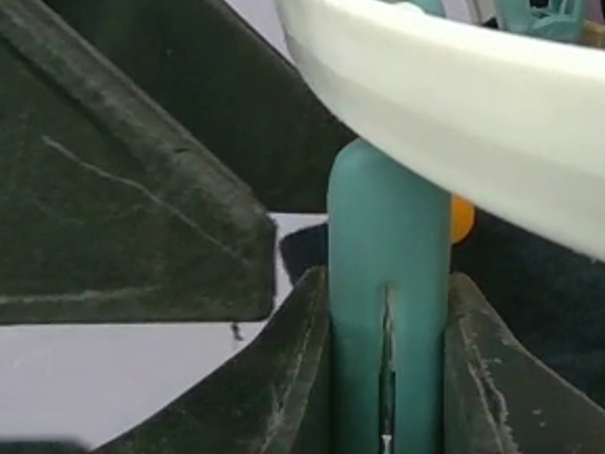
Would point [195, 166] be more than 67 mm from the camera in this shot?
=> yes
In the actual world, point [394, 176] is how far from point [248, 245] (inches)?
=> Approximately 0.9 in.
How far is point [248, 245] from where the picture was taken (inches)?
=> 3.9 in or so.
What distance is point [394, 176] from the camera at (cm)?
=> Roughly 11.1 cm from the viewpoint.
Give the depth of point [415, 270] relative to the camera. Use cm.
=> Maybe 11.4 cm.
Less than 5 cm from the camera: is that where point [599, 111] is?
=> no
